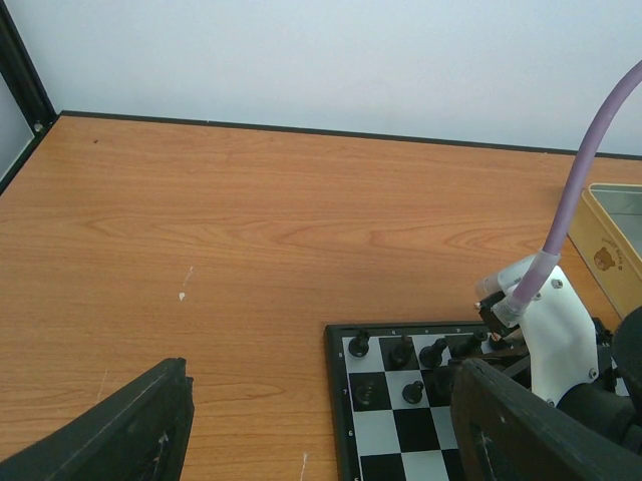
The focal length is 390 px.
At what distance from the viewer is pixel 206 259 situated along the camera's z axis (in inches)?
16.06

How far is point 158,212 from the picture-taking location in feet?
1.450

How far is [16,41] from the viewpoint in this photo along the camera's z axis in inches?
19.51

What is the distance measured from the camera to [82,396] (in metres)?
0.307

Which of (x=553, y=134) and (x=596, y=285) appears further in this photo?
(x=553, y=134)

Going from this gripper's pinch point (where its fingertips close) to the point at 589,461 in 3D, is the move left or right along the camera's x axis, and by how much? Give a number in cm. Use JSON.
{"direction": "right", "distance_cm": 3.7}

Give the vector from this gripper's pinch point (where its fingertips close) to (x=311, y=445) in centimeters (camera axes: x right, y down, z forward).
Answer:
(-0.6, 12.3, 20.7)

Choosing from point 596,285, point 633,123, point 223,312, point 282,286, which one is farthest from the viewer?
point 633,123

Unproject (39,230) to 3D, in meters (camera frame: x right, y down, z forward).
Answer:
(-0.292, -0.011, 0.408)

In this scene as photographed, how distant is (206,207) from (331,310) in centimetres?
19.1

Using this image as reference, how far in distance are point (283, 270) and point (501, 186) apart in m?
0.337

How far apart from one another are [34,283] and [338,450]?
1.038ft

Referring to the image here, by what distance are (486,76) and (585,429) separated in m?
0.594

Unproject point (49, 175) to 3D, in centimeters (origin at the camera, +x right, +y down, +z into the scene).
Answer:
(-31.9, -7.8, 46.2)

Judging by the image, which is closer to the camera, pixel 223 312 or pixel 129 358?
pixel 129 358

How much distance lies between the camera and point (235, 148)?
1.747 ft

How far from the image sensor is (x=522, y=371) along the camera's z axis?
234mm

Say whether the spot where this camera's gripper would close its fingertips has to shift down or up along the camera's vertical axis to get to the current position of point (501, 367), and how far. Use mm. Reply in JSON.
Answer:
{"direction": "down", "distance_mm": 51}

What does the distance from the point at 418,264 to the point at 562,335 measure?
221 mm

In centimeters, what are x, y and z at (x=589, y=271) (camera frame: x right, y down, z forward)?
(31.9, 3.5, 45.6)

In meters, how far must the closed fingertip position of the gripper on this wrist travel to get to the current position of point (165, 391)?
0.036

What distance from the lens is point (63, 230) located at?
41.1 cm

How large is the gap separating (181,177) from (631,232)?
58.2cm

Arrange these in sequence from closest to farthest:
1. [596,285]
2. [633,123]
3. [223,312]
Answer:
1. [223,312]
2. [596,285]
3. [633,123]

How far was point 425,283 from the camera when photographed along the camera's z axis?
41.8 centimetres

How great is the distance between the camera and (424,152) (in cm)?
57.5
